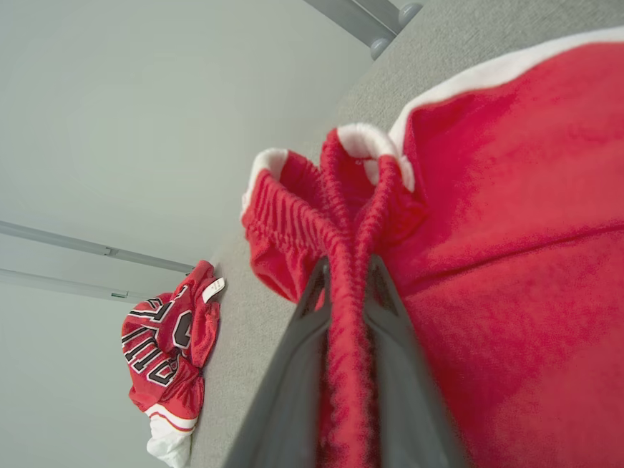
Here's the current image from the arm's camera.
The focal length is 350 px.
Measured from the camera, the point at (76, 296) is 899 mm away.
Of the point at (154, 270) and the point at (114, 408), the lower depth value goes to the point at (114, 408).
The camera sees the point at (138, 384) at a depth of 401 mm.
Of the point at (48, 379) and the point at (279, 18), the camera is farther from the point at (48, 379).
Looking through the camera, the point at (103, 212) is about 1008 mm away.
